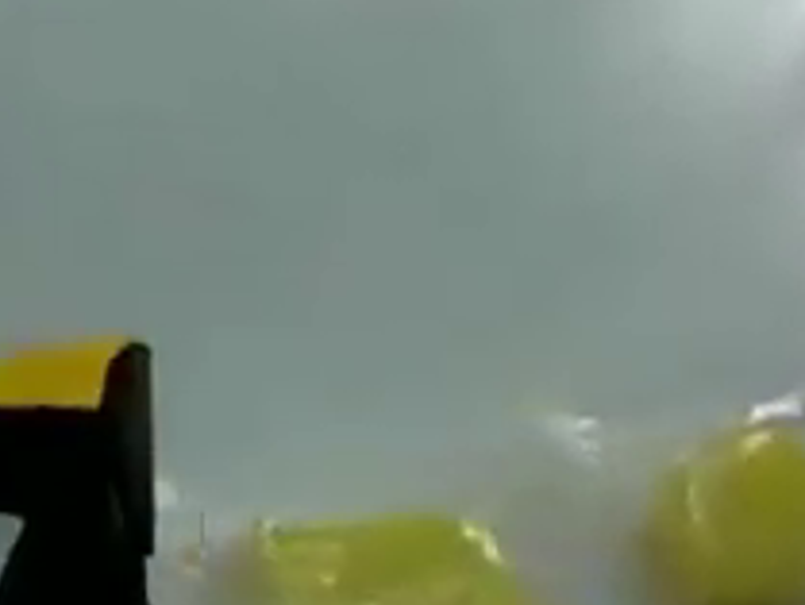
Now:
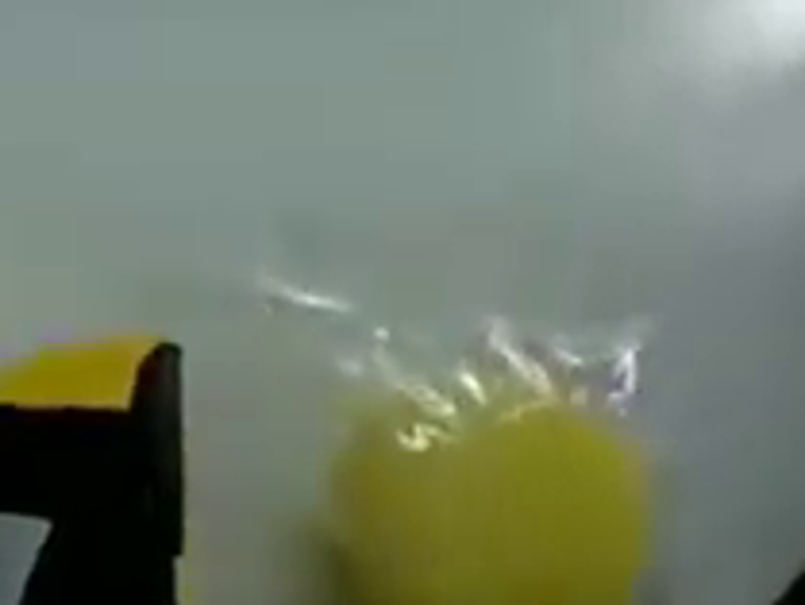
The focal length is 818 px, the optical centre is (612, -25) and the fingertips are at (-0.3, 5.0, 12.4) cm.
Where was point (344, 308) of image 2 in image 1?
[598, 422]
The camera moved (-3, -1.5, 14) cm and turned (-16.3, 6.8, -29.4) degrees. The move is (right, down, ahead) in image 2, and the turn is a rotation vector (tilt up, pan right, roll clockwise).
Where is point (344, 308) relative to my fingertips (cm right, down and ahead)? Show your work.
Match in image 1: (598, 422)
Lens distortion: too large to triangulate
Depth ≈ 17.8 cm
Right of the camera ≈ -6.5 cm
Down from the camera ≈ 8.0 cm
From the fingertips = (right, down, depth) - fingertips = (-6.5, 8.0, 17.8) - (-0.3, 5.0, 12.4) = (-6.2, 3.0, 5.4) cm
If I closed now, would that point be between the fingertips? no
